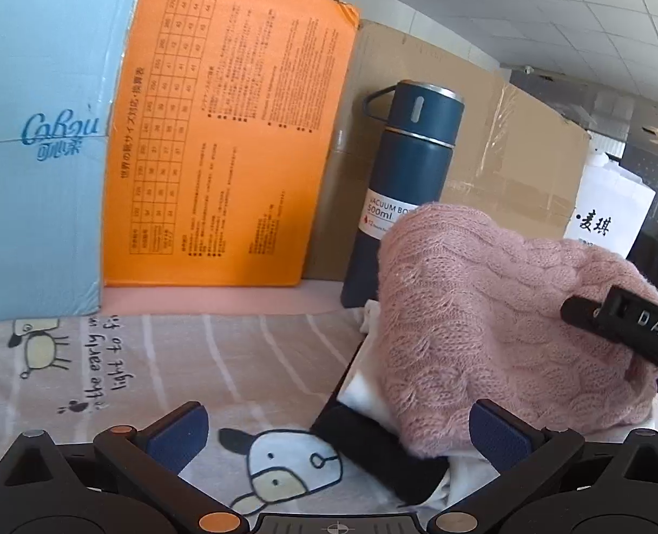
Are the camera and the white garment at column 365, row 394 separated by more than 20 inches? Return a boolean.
false
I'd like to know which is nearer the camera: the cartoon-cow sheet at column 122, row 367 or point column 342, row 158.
the cartoon-cow sheet at column 122, row 367
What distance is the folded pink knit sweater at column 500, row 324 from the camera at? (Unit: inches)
8.2 inches
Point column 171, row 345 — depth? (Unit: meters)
0.266 meters
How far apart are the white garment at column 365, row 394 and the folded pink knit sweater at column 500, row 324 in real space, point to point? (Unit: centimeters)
8.4 centimeters
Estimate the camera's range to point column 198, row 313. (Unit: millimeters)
317 millimeters
